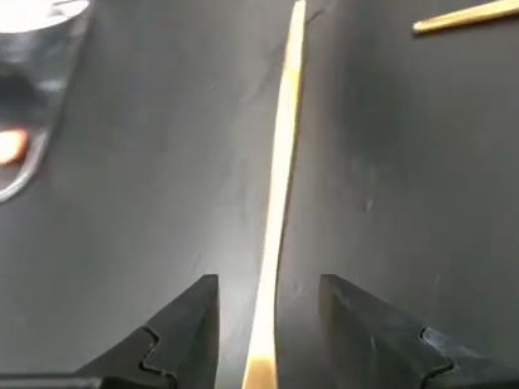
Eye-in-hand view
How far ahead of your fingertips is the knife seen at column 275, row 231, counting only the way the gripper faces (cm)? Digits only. 6.3
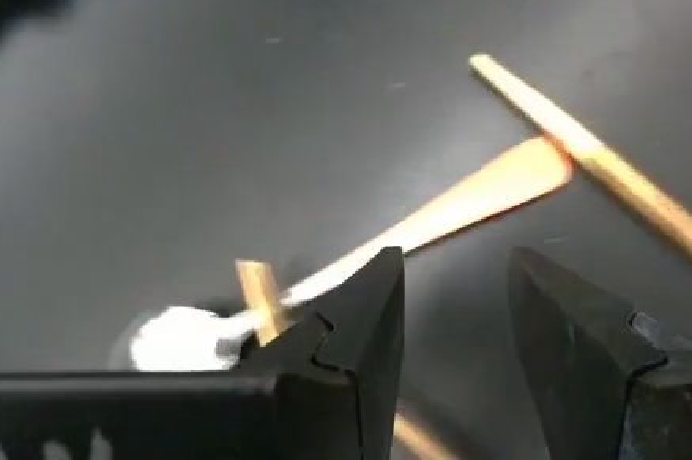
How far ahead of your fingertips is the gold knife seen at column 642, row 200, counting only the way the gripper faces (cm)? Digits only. 4.1
